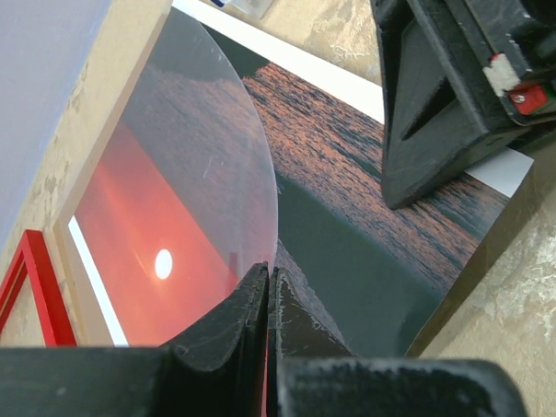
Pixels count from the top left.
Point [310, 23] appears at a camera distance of twenty-eight centimetres.
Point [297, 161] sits twenty-six centimetres from the camera.
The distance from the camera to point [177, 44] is forty centimetres.
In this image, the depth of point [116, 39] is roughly fifty-one centimetres.
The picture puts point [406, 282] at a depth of nineteen centimetres.
